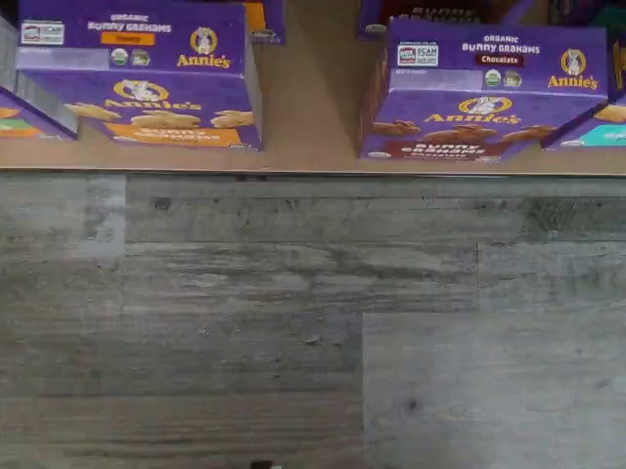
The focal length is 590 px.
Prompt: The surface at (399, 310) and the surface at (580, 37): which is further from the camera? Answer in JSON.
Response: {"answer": "surface at (399, 310)"}

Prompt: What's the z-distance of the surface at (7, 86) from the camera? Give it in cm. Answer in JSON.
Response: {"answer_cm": 41.4}

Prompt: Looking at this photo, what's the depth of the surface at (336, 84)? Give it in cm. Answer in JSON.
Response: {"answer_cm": 56.8}

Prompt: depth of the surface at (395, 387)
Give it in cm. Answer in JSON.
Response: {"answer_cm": 61.8}

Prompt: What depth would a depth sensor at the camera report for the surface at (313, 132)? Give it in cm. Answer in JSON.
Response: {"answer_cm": 56.4}

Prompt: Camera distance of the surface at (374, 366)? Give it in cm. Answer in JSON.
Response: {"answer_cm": 61.8}

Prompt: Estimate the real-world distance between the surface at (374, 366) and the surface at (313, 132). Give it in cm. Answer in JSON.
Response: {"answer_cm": 25.0}

